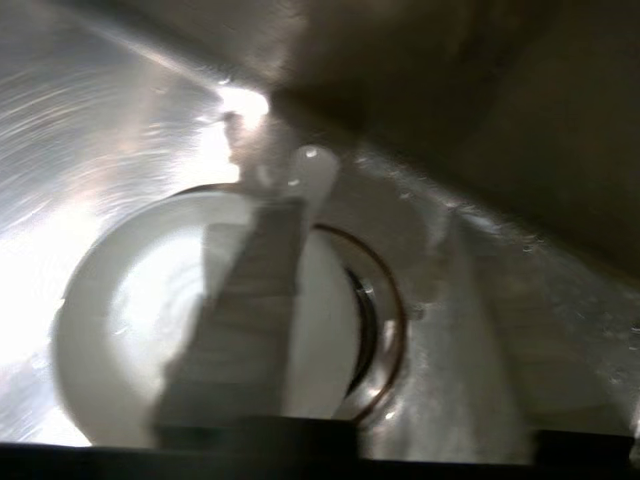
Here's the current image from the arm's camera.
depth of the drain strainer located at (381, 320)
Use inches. 9.9in.
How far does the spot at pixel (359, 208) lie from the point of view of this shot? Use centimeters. 25.2cm.
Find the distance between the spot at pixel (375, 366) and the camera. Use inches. 9.8in.
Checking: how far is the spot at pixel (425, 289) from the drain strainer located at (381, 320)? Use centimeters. 3.4cm.
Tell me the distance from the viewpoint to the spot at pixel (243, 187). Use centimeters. 25.2cm.
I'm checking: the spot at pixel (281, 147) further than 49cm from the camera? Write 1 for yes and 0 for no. 0
